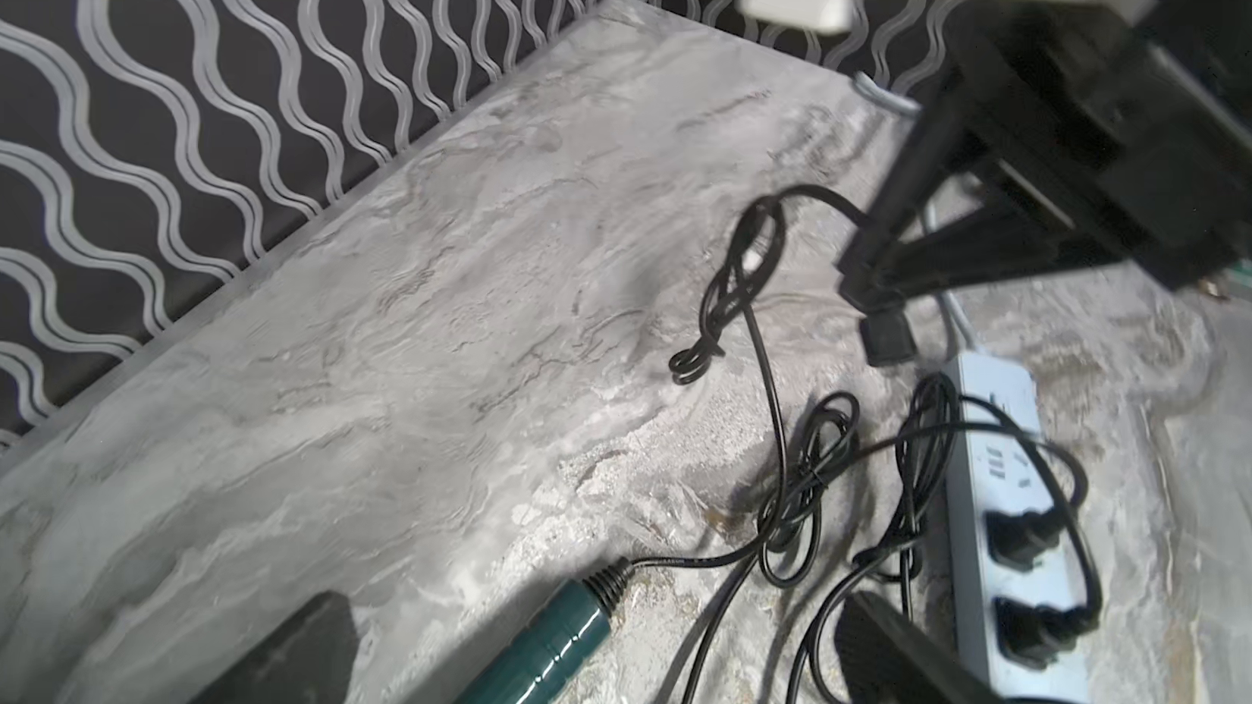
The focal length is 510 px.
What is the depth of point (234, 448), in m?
0.31
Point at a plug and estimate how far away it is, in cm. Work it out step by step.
Position in the image: (1022, 535)
Opposite edges: (1024, 513), (1025, 570)
Size in pixels = sqrt((1025 - 1024)^2 + (570 - 513)^2) = 57 px
Real size ≈ 2.9 cm
Depth = focal length * real size / size in pixels = 510 * 2.9 / 57 = 25.9 cm
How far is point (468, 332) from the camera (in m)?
0.36
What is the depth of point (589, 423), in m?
0.33
